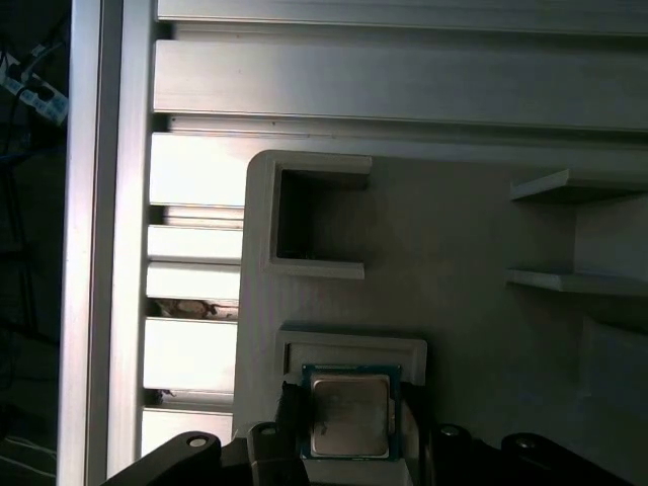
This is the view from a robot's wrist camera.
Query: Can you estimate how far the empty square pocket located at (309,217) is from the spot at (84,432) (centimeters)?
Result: approximately 14 cm
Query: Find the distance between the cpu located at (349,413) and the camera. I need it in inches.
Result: approximately 6 in
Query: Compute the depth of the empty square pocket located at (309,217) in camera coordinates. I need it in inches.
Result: approximately 6 in
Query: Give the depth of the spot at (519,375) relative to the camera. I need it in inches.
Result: approximately 6 in
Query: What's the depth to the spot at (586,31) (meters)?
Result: approximately 0.17 m
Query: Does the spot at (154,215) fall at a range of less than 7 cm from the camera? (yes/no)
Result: no
